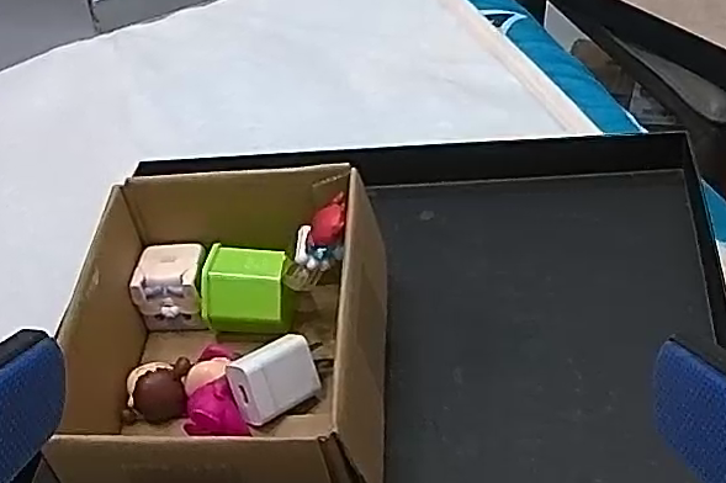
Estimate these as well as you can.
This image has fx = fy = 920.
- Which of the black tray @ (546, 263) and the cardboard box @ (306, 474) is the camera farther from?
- The black tray.
